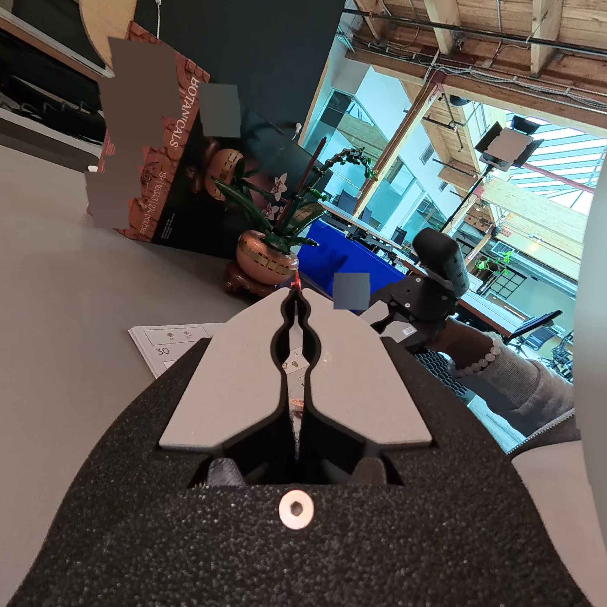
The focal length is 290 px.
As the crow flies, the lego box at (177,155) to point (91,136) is 1.92 meters.
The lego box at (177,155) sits 0.31 meters from the camera.
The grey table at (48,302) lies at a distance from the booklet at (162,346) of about 0.08 meters.
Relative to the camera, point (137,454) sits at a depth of 0.06 meters.
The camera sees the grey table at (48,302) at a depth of 0.19 meters.
